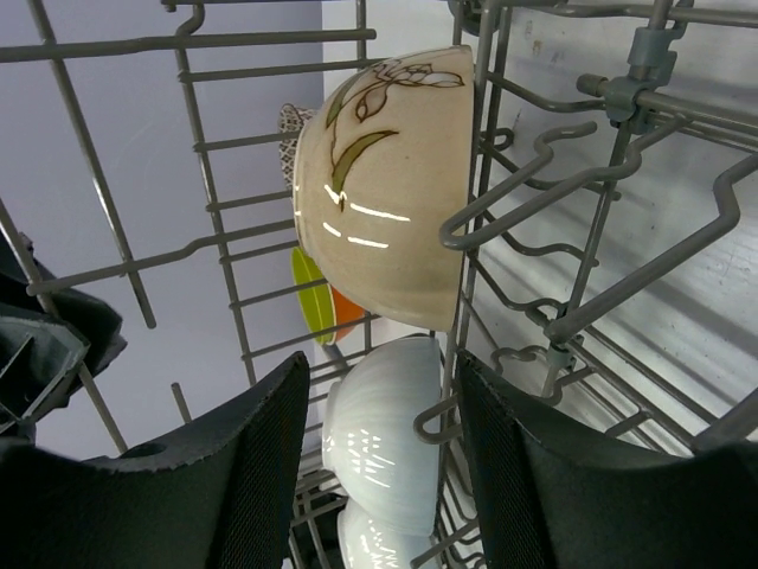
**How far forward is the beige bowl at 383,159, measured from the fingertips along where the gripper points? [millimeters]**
45 millimeters

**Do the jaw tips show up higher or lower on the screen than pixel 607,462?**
higher

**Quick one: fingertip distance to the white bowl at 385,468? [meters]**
0.116 meters

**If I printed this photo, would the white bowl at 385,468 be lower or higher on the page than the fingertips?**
lower

